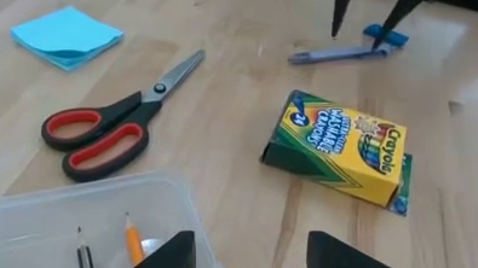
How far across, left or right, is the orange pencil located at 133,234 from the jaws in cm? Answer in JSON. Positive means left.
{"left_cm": 6.3}
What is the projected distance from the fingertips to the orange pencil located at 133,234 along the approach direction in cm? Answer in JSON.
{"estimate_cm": 12.1}
